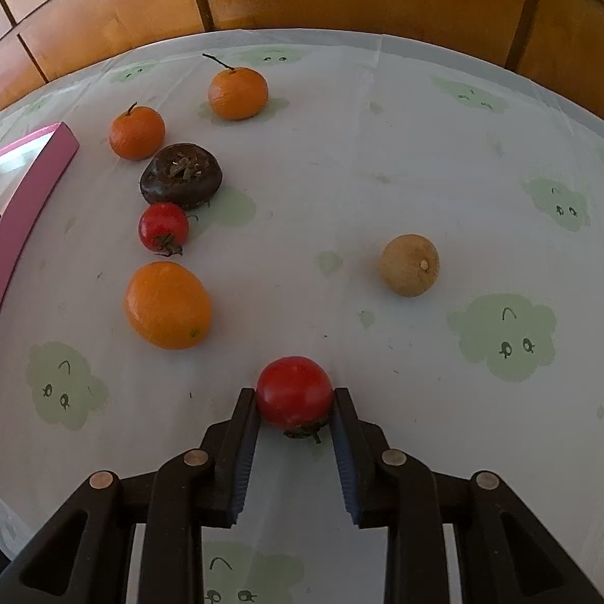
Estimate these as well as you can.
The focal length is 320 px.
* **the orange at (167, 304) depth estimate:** 4.5 inches
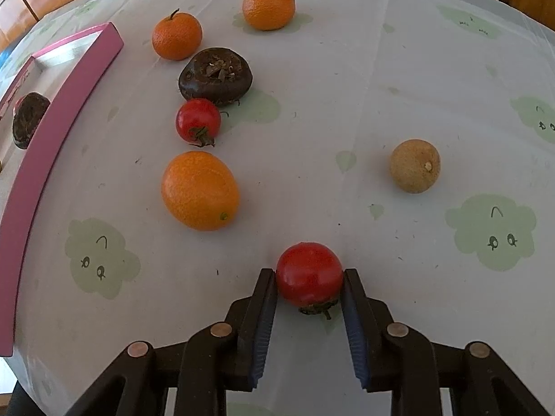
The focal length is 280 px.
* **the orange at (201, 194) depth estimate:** 4.5 inches
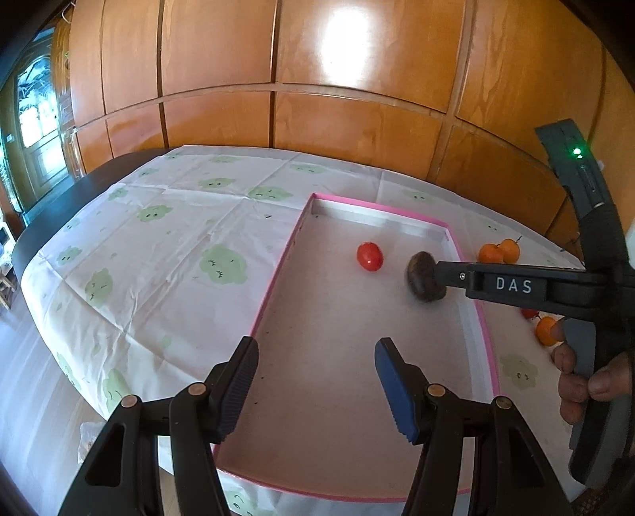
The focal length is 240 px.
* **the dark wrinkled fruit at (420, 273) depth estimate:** 8.2 inches
